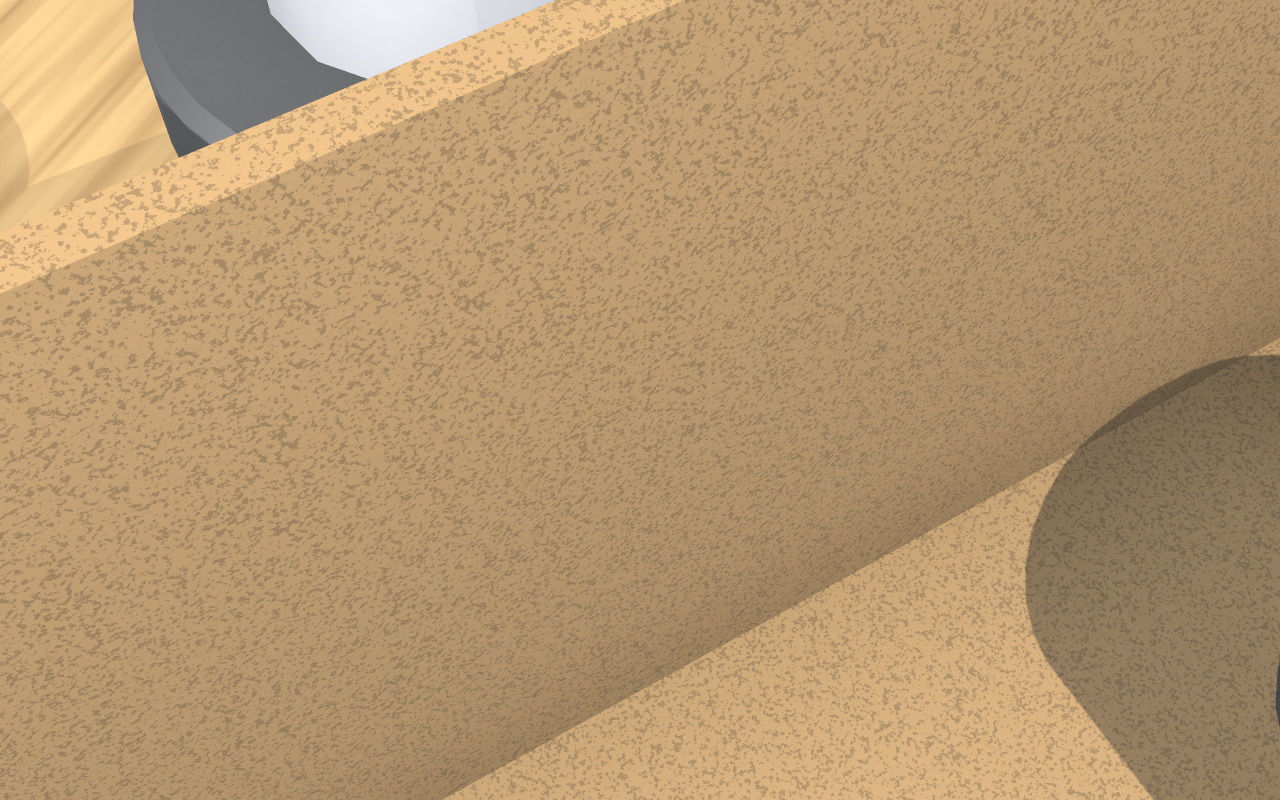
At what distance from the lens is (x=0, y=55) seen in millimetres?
414

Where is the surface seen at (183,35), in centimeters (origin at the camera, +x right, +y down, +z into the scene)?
(-9.8, -7.8, 36.8)

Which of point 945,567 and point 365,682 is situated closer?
point 365,682

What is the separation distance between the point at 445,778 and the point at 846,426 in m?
0.094

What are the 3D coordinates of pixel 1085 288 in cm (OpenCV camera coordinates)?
(7.5, -1.9, 28.9)

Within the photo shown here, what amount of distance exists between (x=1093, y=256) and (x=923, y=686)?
0.087m

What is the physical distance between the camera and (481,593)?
0.255m

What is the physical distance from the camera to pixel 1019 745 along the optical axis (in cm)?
31.0

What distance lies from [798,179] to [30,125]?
0.813ft

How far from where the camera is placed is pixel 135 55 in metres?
0.413

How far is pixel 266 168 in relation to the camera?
168 mm

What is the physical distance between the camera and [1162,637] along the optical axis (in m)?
0.322

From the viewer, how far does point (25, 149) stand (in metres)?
0.397

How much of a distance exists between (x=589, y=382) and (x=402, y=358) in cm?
3.4

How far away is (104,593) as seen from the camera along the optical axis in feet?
0.671

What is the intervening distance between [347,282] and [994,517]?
18.5 cm

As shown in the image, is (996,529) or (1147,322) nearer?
(1147,322)

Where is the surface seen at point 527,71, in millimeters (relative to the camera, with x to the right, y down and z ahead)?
(-12, -34, 176)

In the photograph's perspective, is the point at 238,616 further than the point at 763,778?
No

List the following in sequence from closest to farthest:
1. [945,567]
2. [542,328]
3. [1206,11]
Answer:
1. [542,328]
2. [1206,11]
3. [945,567]

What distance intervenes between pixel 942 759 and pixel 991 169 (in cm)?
11.8

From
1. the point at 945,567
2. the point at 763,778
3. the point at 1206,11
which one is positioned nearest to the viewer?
the point at 1206,11

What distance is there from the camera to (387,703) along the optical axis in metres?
0.266
